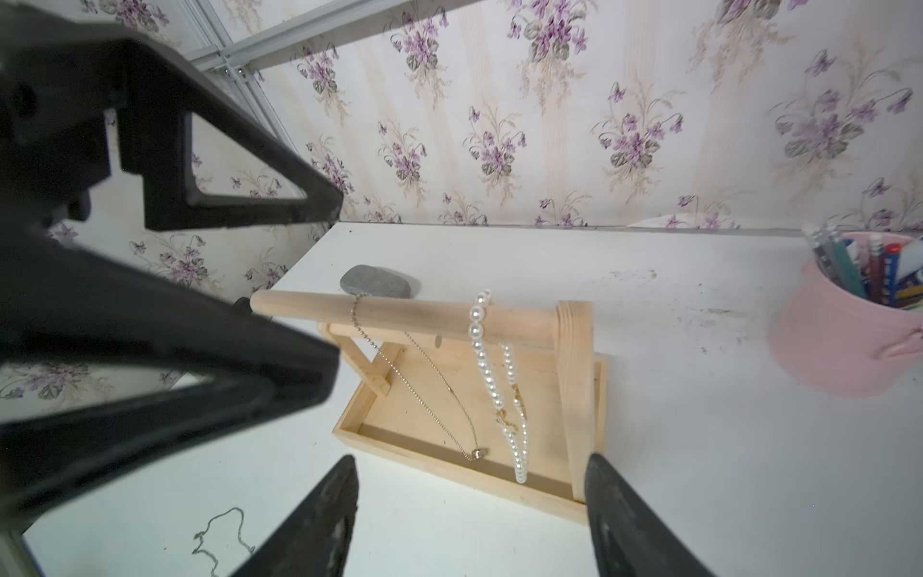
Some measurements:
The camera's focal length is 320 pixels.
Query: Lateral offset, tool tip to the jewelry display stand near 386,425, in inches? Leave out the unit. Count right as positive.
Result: -4.1
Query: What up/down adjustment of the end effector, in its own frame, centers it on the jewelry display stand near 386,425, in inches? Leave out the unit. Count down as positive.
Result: 9.8
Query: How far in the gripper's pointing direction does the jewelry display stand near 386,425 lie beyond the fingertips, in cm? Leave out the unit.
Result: 23.6
